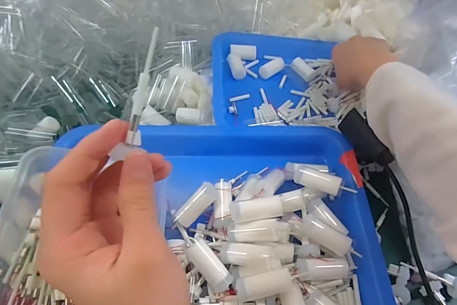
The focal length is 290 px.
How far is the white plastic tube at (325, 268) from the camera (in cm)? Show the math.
Edge pixels: (295, 269), (350, 269)
Actual size ≈ 5.2 cm
Size in the image = 350 - 295 = 55 px
Depth = focal length · actual size / size in the image = 290 · 5.2 / 55 = 27.4 cm
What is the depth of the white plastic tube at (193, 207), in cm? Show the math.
Edge pixels: (213, 185), (176, 225)
Actual size ≈ 5.5 cm
Size in the image = √((213 - 176)² + (225 - 185)²) = 54 px
Depth = focal length · actual size / size in the image = 290 · 5.5 / 54 = 29.5 cm
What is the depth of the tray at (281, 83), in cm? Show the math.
Edge pixels: (213, 93), (359, 96)
Actual size ≈ 21.7 cm
Size in the image = √((359 - 213)² + (96 - 93)²) = 146 px
Depth = focal length · actual size / size in the image = 290 · 21.7 / 146 = 43.1 cm
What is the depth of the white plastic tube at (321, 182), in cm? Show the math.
Edge pixels: (294, 171), (356, 192)
Actual size ≈ 7.1 cm
Size in the image = √((356 - 294)² + (192 - 171)²) = 65 px
Depth = focal length · actual size / size in the image = 290 · 7.1 / 65 = 31.7 cm
